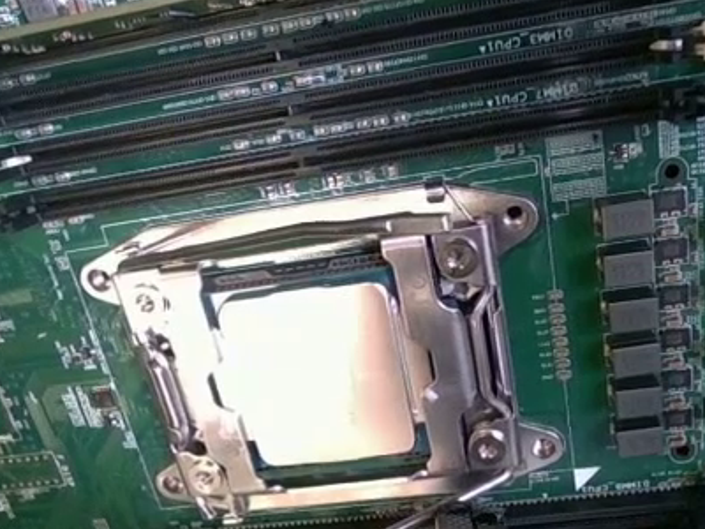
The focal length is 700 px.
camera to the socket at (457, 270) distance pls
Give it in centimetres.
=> Its depth is about 14.3 centimetres.
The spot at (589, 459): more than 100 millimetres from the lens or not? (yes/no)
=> yes
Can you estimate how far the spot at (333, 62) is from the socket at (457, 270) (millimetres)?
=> roughly 48 millimetres
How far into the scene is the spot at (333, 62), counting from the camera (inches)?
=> Approximately 5.5 inches.
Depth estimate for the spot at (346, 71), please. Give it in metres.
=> The camera is 0.139 metres from the spot at (346, 71).
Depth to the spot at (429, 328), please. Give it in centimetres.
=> Roughly 14.7 centimetres from the viewpoint.
